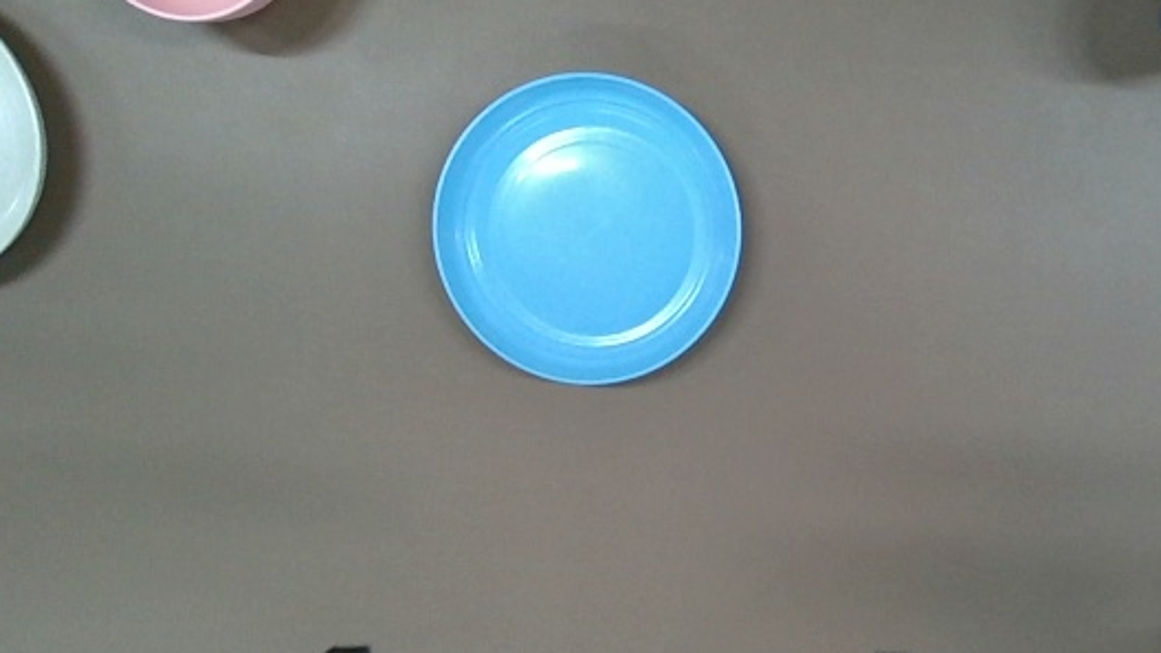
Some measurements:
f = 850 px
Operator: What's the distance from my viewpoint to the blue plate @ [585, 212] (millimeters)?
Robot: Approx. 559 mm
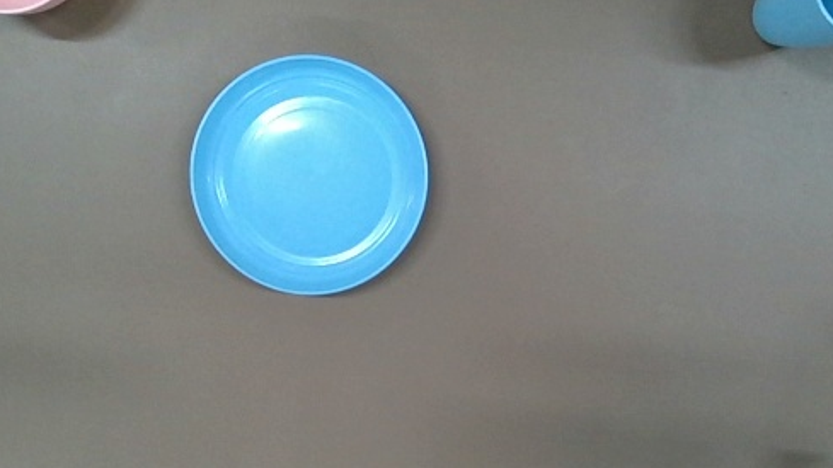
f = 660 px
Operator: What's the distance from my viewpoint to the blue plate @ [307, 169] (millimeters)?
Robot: Approx. 562 mm
